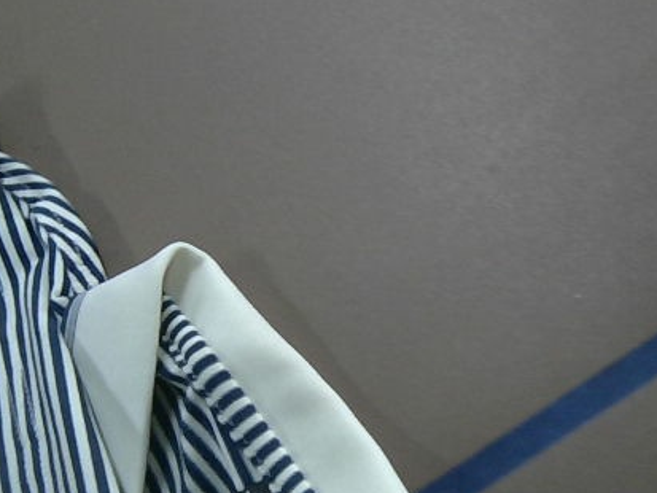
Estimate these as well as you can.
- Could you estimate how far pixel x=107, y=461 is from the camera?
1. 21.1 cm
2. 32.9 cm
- 1
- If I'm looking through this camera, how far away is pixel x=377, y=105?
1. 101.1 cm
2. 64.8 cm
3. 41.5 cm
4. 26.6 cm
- 4
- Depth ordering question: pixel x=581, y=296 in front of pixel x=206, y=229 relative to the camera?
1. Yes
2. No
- 1
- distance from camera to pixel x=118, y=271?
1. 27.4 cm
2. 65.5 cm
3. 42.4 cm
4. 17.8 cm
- 1
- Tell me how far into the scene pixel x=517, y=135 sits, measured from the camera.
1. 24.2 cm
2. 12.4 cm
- 1
